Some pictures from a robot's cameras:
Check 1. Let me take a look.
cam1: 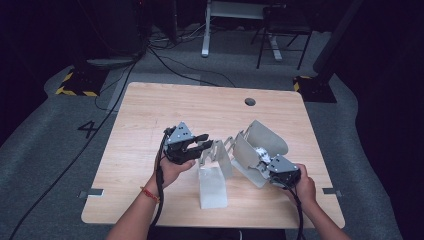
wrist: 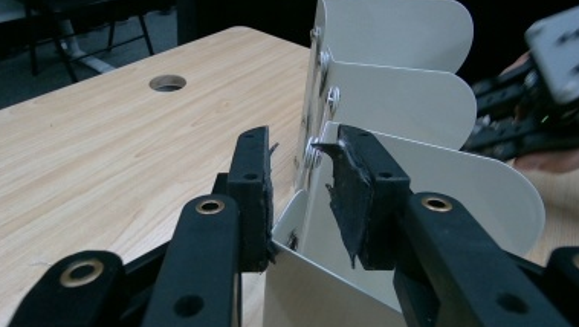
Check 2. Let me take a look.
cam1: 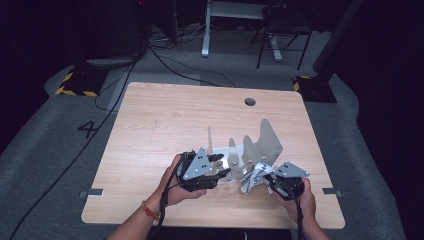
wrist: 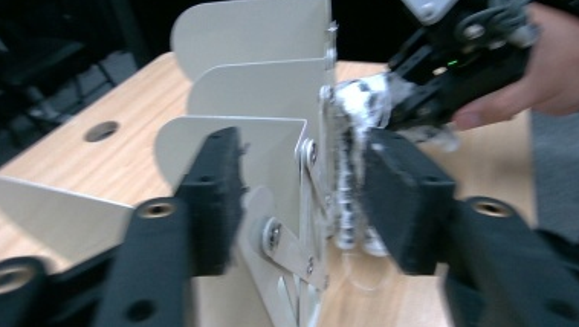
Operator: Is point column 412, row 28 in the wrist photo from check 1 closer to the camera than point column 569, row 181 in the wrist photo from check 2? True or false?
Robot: True.
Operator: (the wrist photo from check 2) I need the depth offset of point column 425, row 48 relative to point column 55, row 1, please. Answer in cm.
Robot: -121.8
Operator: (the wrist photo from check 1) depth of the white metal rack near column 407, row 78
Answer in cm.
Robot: 19.1
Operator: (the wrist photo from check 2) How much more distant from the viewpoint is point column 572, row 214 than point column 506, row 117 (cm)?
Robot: 71.2
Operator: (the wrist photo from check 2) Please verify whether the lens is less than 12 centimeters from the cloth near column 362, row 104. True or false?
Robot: False.
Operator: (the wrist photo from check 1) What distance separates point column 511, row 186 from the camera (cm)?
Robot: 13.6
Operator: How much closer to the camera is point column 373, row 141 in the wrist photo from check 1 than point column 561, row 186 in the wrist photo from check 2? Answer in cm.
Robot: 89.6
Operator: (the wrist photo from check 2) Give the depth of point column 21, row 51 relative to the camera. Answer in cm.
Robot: 152.7
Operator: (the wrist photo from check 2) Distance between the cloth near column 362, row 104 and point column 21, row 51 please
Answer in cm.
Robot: 192.2
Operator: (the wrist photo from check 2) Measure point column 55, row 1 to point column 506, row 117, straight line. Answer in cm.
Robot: 186.3
